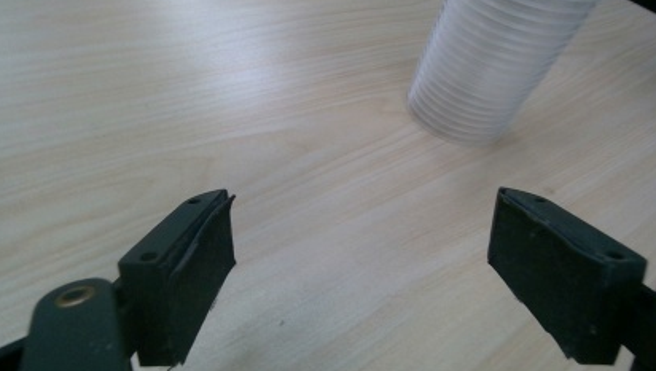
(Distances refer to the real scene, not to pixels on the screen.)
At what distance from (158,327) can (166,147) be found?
0.457 feet

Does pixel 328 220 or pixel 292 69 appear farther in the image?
pixel 292 69

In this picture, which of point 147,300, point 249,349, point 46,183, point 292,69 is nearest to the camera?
point 147,300

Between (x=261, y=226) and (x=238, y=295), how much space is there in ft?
0.111

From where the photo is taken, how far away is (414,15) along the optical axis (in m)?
0.322

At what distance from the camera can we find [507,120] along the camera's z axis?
0.687 ft

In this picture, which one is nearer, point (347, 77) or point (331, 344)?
point (331, 344)

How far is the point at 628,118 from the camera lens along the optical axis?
0.270m

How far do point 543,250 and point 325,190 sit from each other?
0.118 m

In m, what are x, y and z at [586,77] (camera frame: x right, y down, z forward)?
(0.227, -0.095, 0.301)

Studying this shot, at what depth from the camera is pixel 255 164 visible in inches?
7.37

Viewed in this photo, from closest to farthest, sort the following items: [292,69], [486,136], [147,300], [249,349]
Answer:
[147,300]
[249,349]
[486,136]
[292,69]

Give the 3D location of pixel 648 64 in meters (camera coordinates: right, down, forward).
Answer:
(0.312, -0.118, 0.334)

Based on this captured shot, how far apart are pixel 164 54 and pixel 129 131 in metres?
0.073

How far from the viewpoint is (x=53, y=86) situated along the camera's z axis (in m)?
0.199

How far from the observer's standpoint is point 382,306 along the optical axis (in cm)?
15.0

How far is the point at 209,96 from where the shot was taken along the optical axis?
0.701 feet

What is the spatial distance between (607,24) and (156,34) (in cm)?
45.6

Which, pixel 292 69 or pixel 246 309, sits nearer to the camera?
pixel 246 309

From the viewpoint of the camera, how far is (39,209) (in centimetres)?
15.3

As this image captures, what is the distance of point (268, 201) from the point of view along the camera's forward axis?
0.570 ft

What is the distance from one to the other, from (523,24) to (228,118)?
0.162m

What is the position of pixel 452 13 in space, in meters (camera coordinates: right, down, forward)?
(0.068, -0.094, 0.189)
